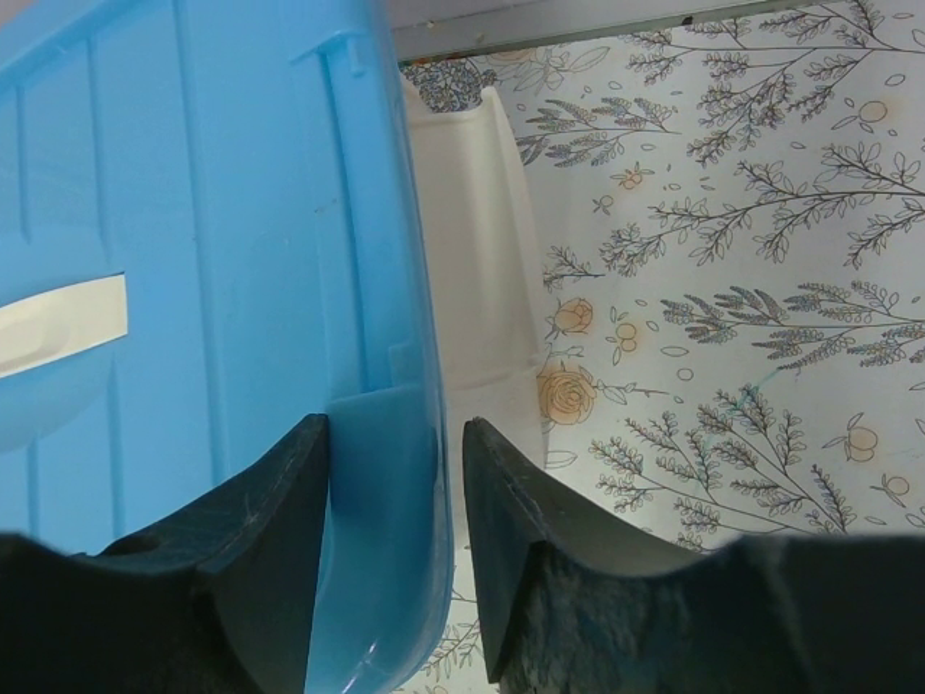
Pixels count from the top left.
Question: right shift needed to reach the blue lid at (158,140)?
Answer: no

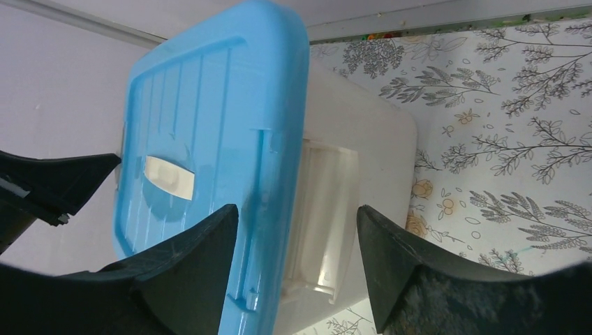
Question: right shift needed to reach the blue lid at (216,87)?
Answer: no

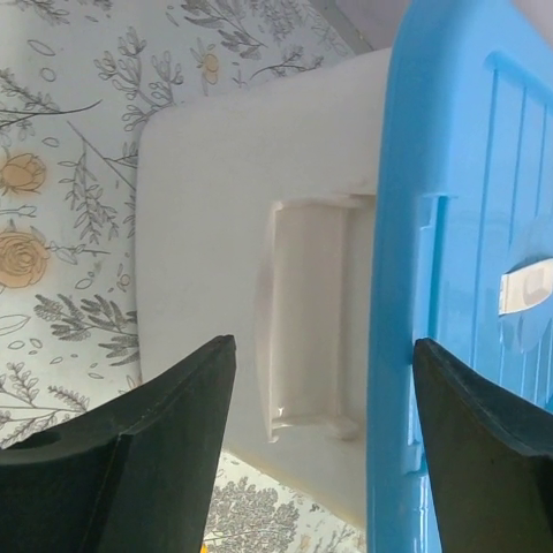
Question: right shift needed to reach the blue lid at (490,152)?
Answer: yes

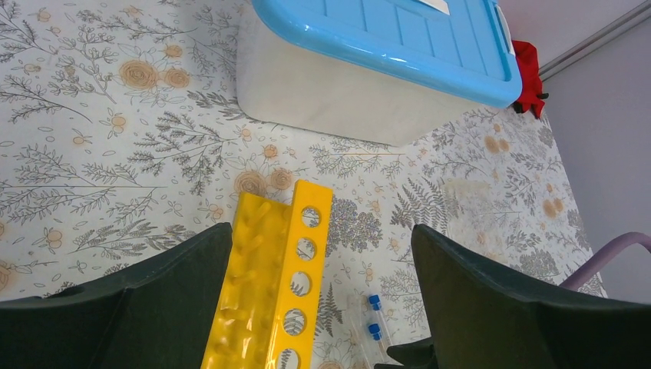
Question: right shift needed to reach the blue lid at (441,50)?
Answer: yes

